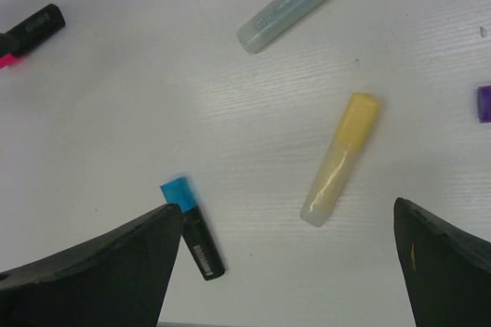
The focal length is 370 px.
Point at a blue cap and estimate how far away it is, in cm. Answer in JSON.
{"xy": [177, 191], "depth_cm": 35.0}
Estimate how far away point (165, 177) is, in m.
0.364
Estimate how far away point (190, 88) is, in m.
0.339
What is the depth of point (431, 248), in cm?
10.5
